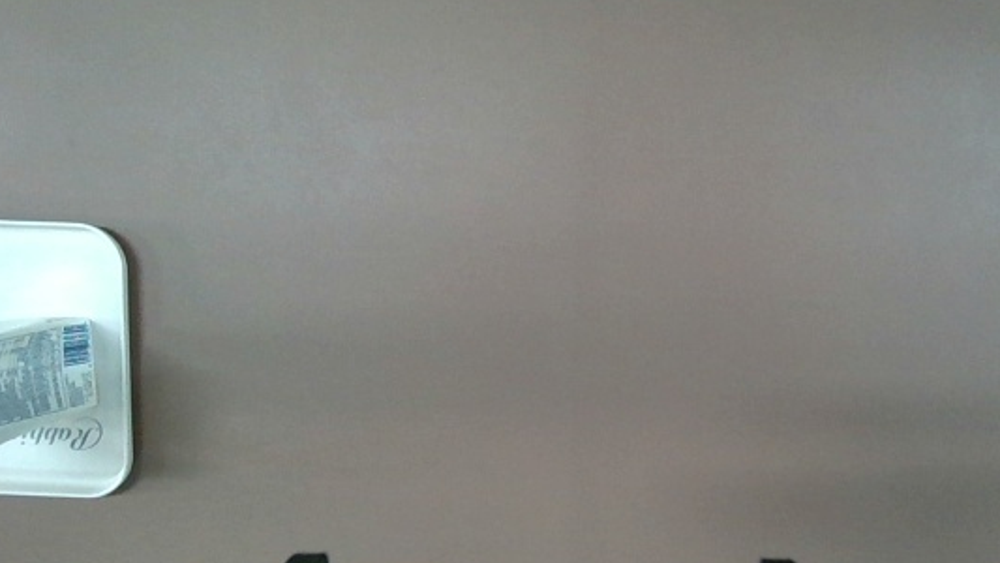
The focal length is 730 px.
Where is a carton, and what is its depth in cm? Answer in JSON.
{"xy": [42, 372], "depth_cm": 52.7}
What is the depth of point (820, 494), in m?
0.578
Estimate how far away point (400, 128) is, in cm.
55.4
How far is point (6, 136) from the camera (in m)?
0.561
